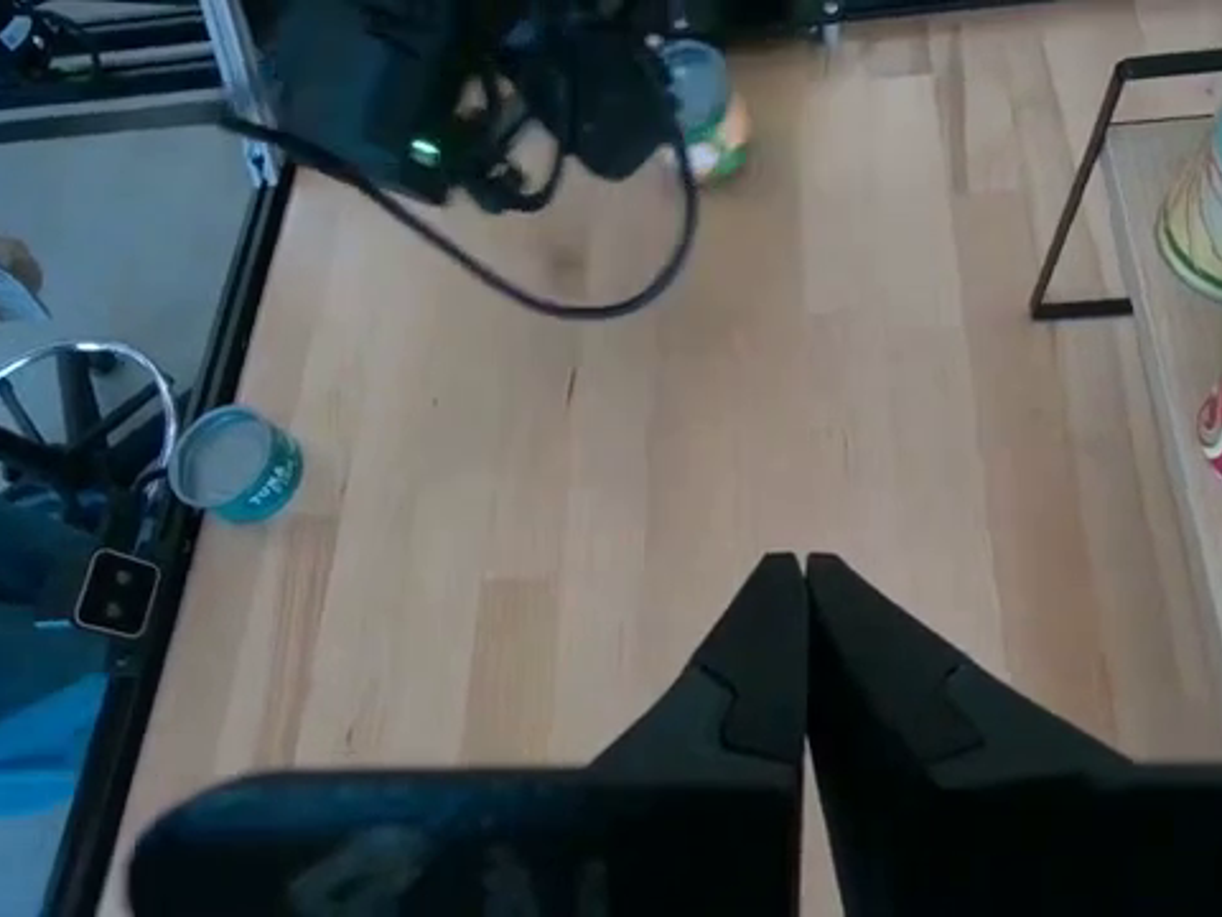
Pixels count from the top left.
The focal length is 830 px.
How broad is the teal can at 235,462?
=> I'd estimate 0.075 m.
Depth of the teal can at 235,462 from the viewer?
=> Depth: 0.487 m.
